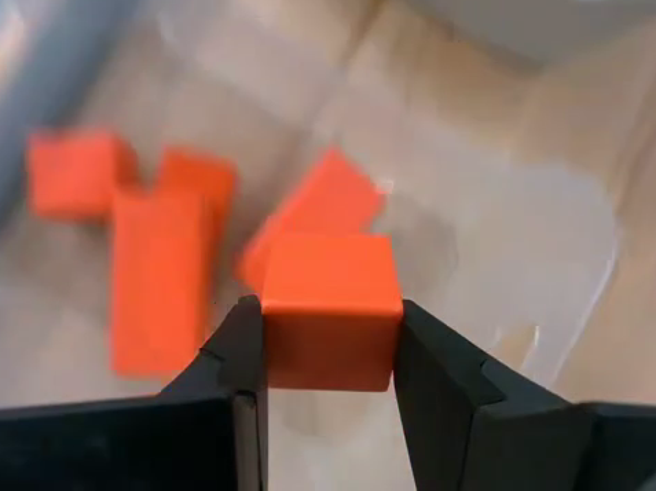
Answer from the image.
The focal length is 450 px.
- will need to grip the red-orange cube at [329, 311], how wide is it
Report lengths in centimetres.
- 2.9 cm
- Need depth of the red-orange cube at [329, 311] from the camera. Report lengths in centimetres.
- 9.3 cm
